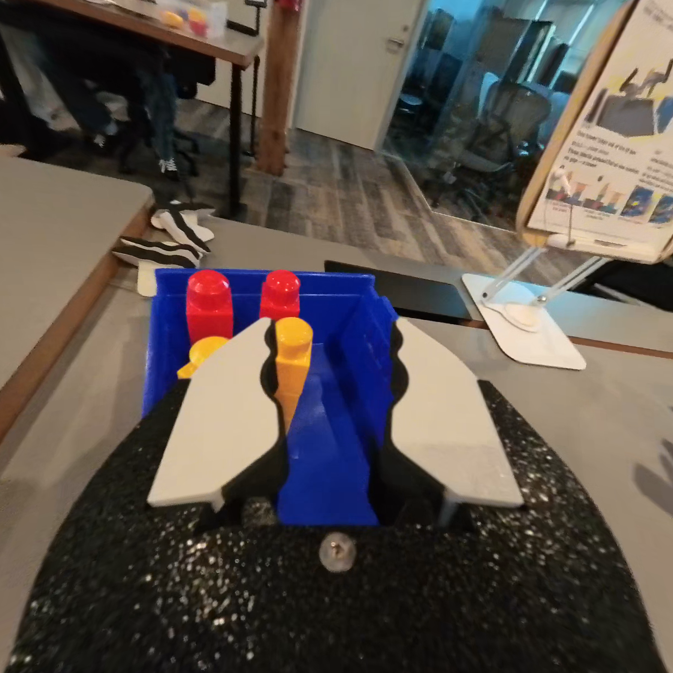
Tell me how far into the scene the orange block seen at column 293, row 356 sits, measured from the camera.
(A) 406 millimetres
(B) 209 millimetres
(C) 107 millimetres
(B)

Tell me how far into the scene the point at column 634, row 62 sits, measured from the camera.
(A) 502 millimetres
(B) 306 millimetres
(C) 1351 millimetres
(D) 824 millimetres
(B)

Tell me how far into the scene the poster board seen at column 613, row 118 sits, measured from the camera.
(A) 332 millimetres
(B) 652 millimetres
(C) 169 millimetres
(A)

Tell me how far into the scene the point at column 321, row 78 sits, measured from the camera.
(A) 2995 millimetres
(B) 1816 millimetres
(A)

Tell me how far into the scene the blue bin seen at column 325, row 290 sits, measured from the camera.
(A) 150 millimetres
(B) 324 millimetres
(B)

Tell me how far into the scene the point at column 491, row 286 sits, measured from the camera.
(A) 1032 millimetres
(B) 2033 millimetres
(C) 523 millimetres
(C)

